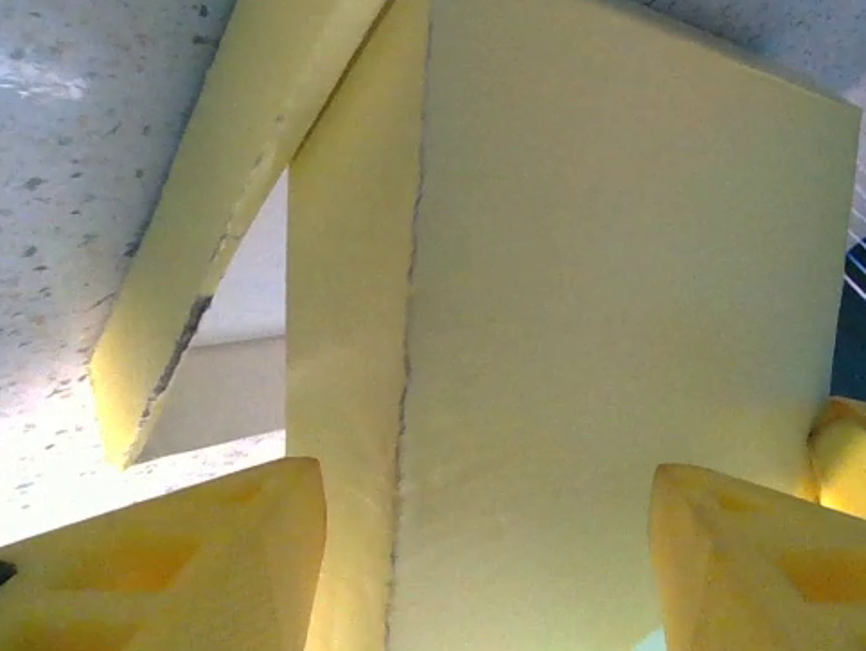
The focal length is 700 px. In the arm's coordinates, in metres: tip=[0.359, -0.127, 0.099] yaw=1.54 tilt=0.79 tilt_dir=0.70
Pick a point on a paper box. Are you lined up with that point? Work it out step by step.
Paper box: pixel (568, 223)
Spot straight below the gripper: (409, 378)
Offset right in the picture ≈ 0.037 m
Offset up in the picture ≈ -0.004 m
Picture right, in the arm's axes = (cos(yaw), sin(yaw)) = (cos(1.54), sin(1.54)) = (0.031, 1.000)
Picture up, in the arm's axes = (-sin(yaw), cos(yaw)) = (-1.000, 0.031)
Move = offset right × picture right + offset up × picture up = 0.037 × (0.031, 1.000) + (-0.004) × (-1.000, 0.031) = (0.005, 0.037) m
Goal = tip + move = (0.359, -0.127) + (0.005, 0.037) = (0.364, -0.090) m
Length of the move = √(0.005² + 0.037²) = 0.037 m
Lined up (within 0.02 m)? 0.037 ≥ 0.02, so no
